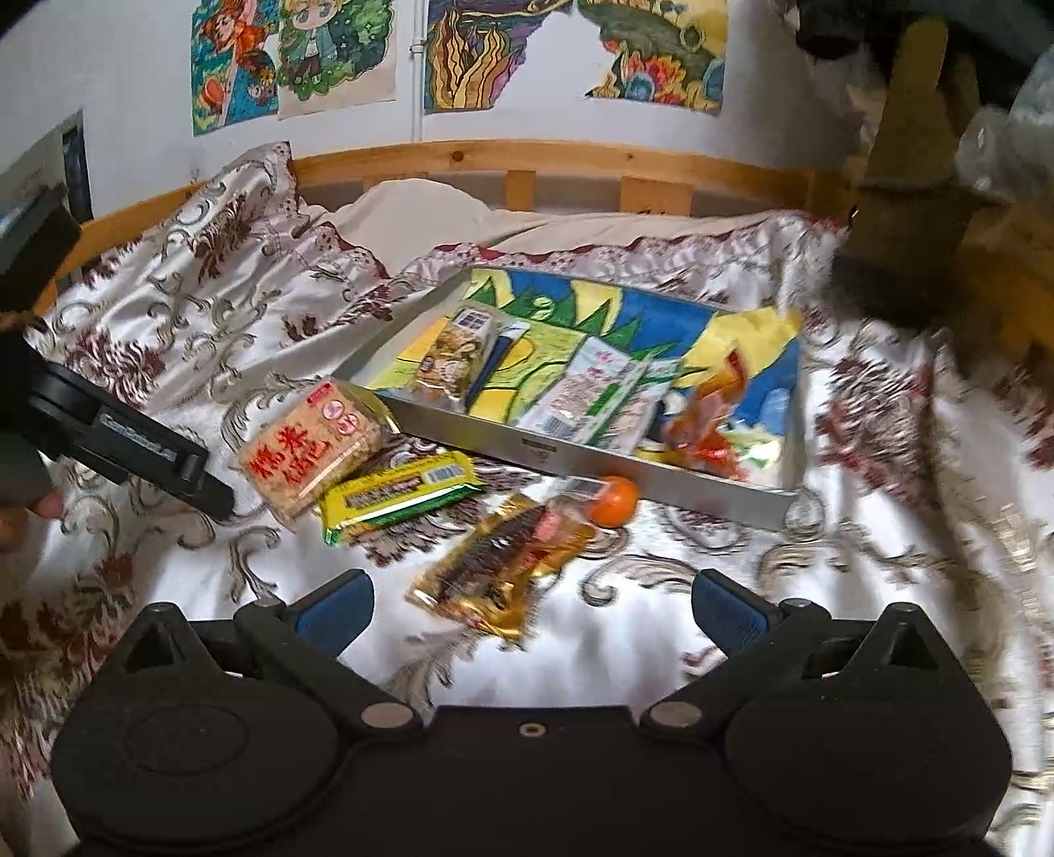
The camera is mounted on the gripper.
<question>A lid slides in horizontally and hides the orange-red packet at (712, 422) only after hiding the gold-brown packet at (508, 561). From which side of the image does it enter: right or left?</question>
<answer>left</answer>
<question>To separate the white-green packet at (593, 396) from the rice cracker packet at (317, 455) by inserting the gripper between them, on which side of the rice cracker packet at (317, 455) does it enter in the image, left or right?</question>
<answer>right</answer>
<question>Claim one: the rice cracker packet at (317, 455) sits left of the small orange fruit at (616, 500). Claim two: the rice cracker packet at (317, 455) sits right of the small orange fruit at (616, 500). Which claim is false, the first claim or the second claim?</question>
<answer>the second claim</answer>
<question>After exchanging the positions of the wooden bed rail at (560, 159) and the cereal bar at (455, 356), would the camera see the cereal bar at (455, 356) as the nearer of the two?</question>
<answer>no</answer>
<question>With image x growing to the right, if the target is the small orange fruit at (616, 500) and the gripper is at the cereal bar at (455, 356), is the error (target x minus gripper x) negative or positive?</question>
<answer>positive</answer>
